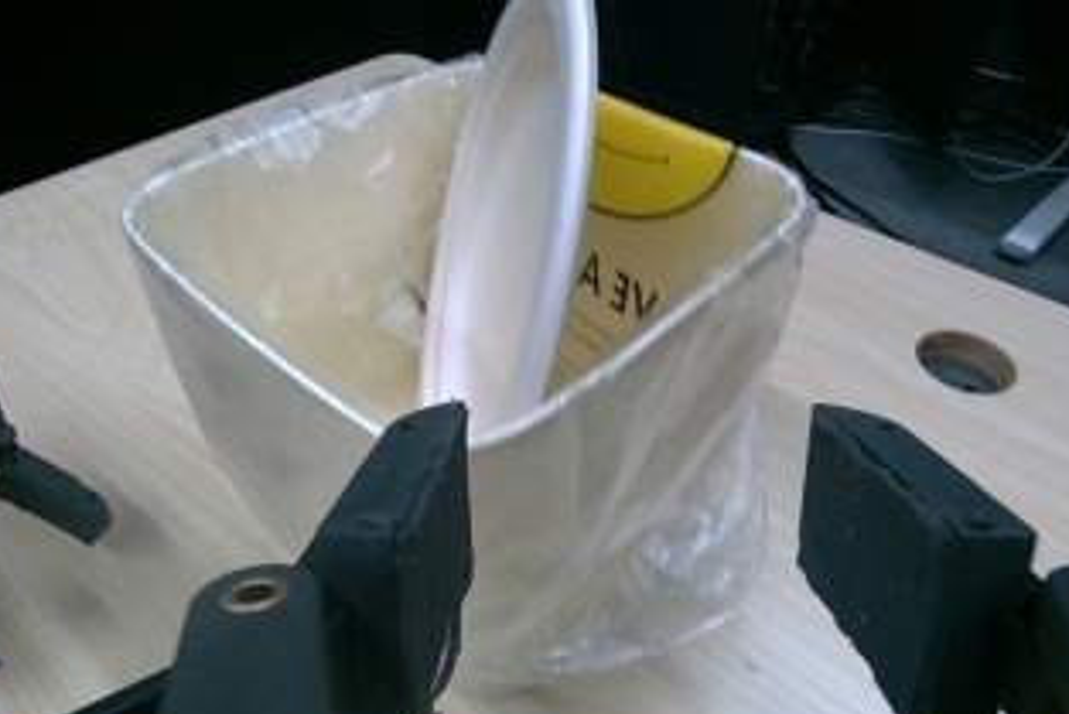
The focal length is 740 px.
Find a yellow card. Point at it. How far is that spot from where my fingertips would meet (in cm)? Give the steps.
Where the fingertips would meet: at (630, 466), depth ≈ 11.2 cm
Yellow card: at (664, 162), depth ≈ 25.0 cm
Forward = object depth - fingertip depth = 25.0 - 11.2 = 13.8 cm
Right of the fingertips ≈ 2.3 cm
Down from the fingertips ≈ -9.2 cm
Distance = √(forward² + right² + down²) = √(13.8² + 2.3² + (-9.2)²) = 16.7 cm
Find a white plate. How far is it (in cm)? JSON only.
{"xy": [517, 206], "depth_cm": 27.5}
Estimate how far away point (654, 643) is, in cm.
22.7
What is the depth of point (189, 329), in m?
0.194
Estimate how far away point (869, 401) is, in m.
0.364
